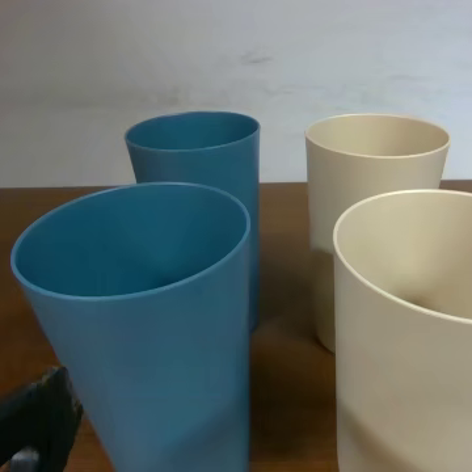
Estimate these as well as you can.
Query: What is the projected distance from the fingertips to the blue cup at (130, 260) along the approach direction? (Unit: mm) Answer in a sentence.
Result: Along the tool axis, the blue cup at (130, 260) sits beyond the tool tip by 111 millimetres.
Query: Operator question: is the blue cup at (130, 260) to the gripper's left in this view?
Result: Yep.
